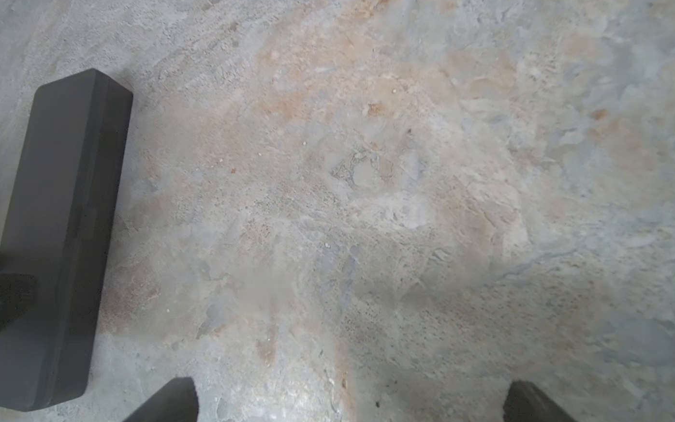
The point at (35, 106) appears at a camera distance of 24.3 cm.
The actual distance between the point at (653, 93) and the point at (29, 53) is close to 48.7 cm.
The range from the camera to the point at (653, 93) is 12.0 cm.
